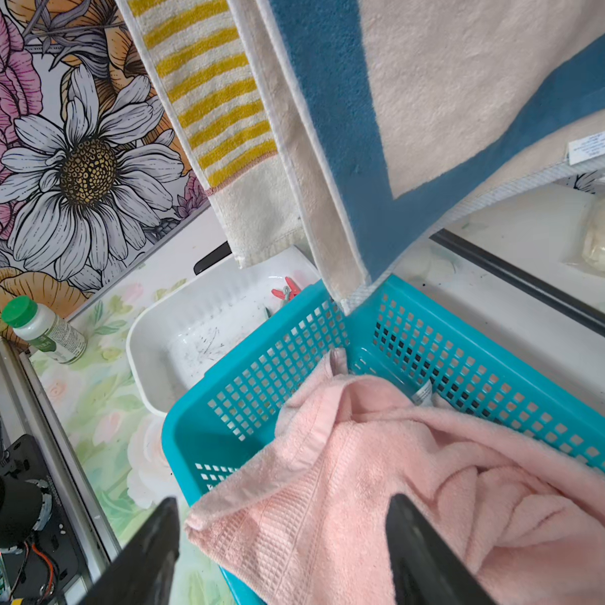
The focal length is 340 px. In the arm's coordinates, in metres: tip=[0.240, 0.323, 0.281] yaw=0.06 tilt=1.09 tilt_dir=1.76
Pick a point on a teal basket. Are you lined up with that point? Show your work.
Teal basket: pixel (407, 341)
Spot straight below the gripper: (344, 548)
Gap right in the image ≈ 0.078 m
Gap up in the image ≈ 0.169 m
Image right, in the arm's axes = (cos(yaw), sin(yaw)) = (cos(0.06), sin(0.06)) = (0.998, 0.060)
Image up, in the arm's axes = (-sin(yaw), cos(yaw)) = (-0.060, 0.998)
Move = gap right × image right + gap up × image up = 0.078 × (0.998, 0.060) + 0.169 × (-0.060, 0.998) = (0.068, 0.173) m
Target = tip + move = (0.240, 0.323) + (0.068, 0.173) = (0.308, 0.496) m
Length of the move = √(0.068² + 0.173²) = 0.186 m
Lined up (within 0.02 m)? 0.186 ≥ 0.02, so no
